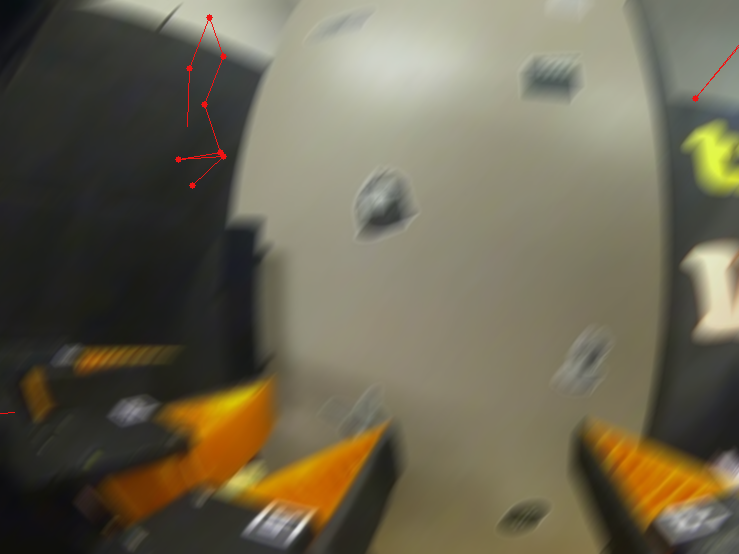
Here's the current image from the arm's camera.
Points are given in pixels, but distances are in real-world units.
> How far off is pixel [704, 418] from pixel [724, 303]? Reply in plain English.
The distance is about 31.1 cm.
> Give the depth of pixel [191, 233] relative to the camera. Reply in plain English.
Close to 62.5 cm.
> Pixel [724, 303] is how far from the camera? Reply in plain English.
The depth is 52.9 cm.
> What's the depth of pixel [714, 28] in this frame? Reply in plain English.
Depth: 79.1 cm.
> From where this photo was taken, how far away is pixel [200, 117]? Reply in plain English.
Roughly 61.8 cm.
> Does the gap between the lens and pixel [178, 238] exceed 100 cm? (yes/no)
no
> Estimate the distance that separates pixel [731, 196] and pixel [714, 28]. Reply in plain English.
I'd say 145.0 cm.
